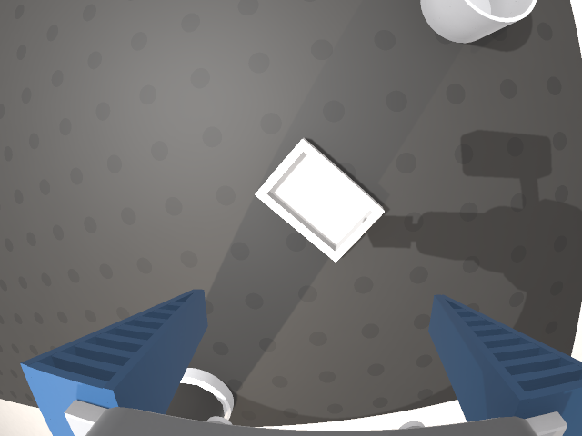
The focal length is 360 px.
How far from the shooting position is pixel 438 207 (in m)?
0.301

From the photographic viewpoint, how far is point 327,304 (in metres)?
0.339

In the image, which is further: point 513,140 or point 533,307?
point 533,307

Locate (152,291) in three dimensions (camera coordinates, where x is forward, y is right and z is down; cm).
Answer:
(35.7, -14.9, 7.8)

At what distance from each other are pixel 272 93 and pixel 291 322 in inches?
8.70

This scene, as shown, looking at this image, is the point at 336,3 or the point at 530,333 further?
the point at 530,333

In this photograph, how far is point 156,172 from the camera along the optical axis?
319mm

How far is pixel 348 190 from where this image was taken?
0.947 feet

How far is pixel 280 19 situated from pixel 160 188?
189 mm

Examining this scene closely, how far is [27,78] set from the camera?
0.305m

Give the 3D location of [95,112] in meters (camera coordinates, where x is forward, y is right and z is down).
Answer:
(0.309, -0.197, -0.105)

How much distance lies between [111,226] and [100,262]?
48 millimetres

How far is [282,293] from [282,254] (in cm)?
4.1

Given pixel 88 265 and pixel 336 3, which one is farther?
pixel 88 265

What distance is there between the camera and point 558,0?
22.8 centimetres

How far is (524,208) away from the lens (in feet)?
0.954

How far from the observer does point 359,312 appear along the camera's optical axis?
1.108ft
